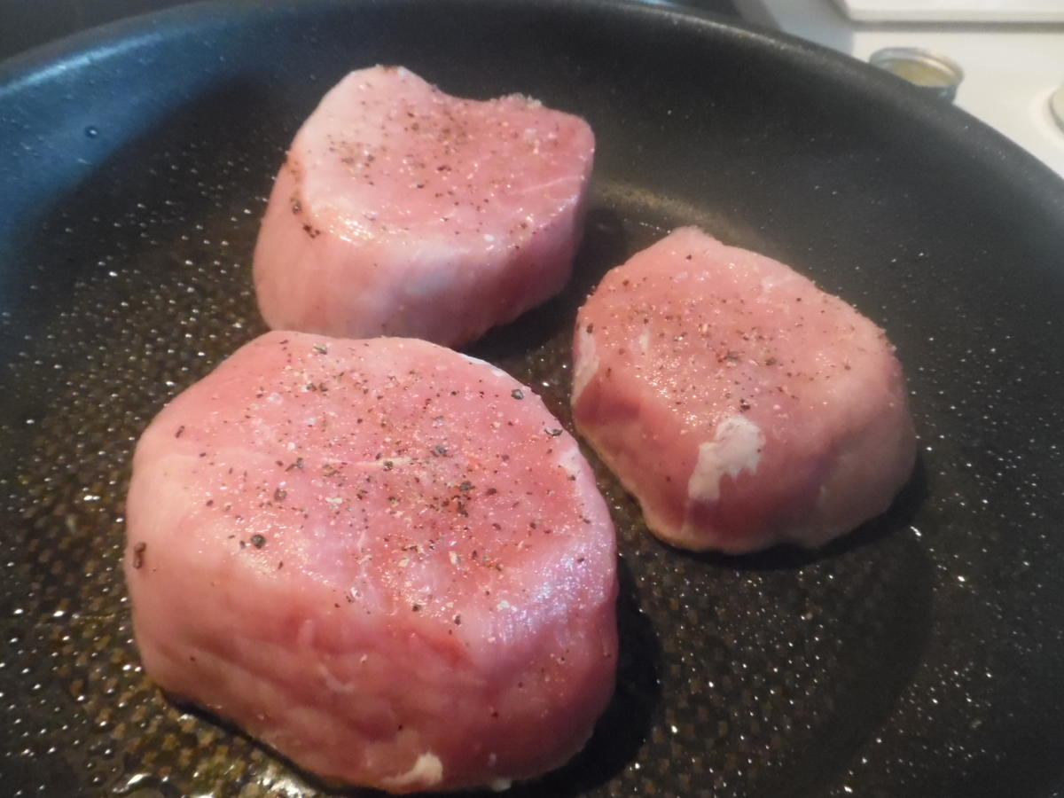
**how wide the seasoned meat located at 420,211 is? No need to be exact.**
~80 mm

